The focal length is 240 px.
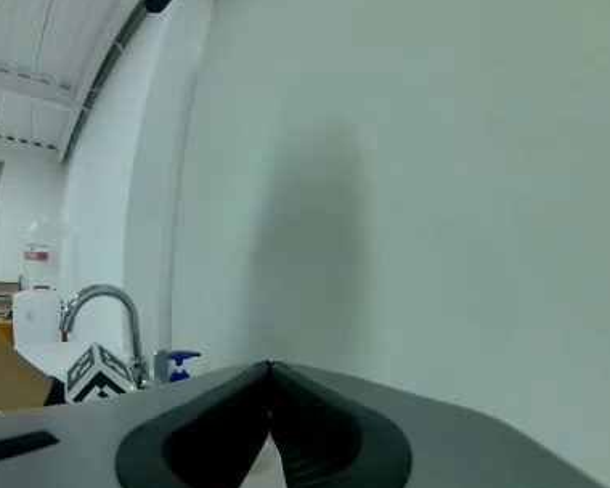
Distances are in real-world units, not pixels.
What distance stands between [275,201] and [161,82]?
2.180 ft

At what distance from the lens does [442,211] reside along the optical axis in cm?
32.1

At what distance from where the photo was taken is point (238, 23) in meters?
0.657

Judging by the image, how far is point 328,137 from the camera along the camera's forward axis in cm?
42.9

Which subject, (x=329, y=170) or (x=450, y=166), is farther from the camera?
(x=329, y=170)

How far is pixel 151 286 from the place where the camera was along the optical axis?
25.29 inches

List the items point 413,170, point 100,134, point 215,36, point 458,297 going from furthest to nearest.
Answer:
point 100,134 → point 215,36 → point 413,170 → point 458,297

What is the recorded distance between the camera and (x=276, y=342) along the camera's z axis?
17.60 inches

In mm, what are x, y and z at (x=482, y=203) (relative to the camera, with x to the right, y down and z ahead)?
(239, -55, 293)

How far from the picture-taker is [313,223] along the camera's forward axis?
428 mm

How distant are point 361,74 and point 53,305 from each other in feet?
6.191

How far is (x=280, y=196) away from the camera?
1.557ft

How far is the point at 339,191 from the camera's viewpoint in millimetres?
408

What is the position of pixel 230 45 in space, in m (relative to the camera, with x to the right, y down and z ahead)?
(-0.231, -0.667, 0.657)

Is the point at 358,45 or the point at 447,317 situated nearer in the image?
the point at 447,317

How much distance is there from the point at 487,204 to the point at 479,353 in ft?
0.641

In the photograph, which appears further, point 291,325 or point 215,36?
point 215,36

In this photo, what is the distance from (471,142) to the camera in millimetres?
304

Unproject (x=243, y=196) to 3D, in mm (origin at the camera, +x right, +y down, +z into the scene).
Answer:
(-139, -108, 533)

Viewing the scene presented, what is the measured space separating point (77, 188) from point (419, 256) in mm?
2190

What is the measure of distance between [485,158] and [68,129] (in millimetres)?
3476

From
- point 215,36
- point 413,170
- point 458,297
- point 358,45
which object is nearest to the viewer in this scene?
point 458,297

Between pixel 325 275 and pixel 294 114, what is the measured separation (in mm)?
336
